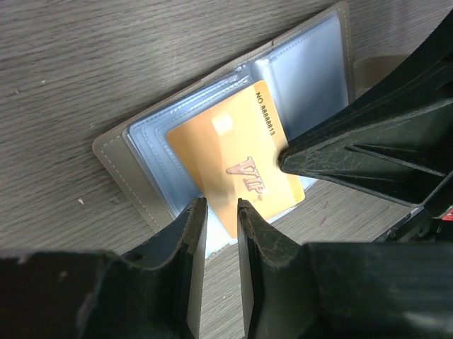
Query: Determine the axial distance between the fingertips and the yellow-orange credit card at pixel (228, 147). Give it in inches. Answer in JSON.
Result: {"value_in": 0.8}
